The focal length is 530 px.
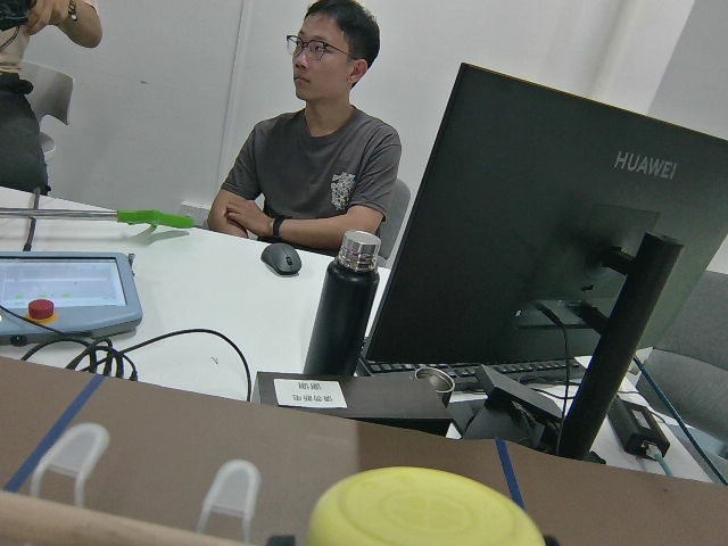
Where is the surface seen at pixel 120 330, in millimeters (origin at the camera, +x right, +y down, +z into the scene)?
(-341, 82, 730)

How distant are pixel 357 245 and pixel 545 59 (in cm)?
192.5

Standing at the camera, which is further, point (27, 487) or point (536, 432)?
point (536, 432)

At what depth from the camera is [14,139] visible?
1258 millimetres

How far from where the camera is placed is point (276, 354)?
788 millimetres

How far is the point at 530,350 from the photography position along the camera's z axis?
0.667 m

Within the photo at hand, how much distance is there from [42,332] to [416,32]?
1.934 meters

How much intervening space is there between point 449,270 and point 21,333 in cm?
52.7

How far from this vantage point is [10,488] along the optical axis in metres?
0.368

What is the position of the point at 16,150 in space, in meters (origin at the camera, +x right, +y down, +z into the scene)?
(-0.827, -0.286, 1.242)

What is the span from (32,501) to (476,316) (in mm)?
482

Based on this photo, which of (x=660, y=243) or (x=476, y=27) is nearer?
(x=660, y=243)

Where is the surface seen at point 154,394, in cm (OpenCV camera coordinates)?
(-19.7, 11.5, 49.1)

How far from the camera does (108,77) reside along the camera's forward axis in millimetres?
2155

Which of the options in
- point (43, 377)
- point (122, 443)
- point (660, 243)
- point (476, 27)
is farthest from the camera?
point (476, 27)

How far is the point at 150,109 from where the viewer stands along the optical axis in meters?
2.206

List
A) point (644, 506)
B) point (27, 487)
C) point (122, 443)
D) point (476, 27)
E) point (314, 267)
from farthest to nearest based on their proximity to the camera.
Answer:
point (476, 27)
point (314, 267)
point (644, 506)
point (122, 443)
point (27, 487)

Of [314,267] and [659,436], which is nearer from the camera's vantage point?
[659,436]

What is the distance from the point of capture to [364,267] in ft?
2.179

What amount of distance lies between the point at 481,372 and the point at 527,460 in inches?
8.94

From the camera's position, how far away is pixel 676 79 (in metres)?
1.586

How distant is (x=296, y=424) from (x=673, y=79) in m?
1.645

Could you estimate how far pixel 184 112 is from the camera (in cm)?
221.3
